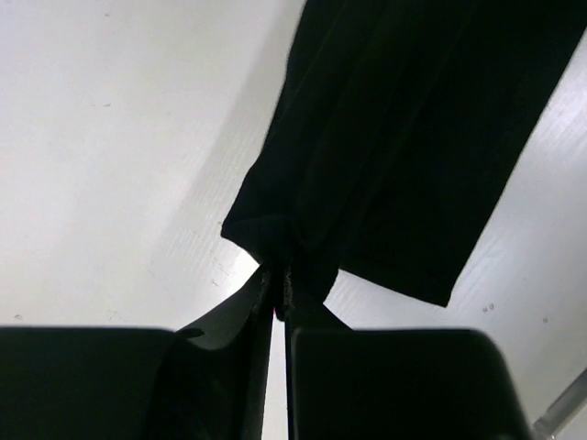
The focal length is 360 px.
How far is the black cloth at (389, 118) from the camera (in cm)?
24.9
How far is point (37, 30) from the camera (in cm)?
27.5
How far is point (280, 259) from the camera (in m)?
0.144
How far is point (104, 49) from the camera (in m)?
0.270
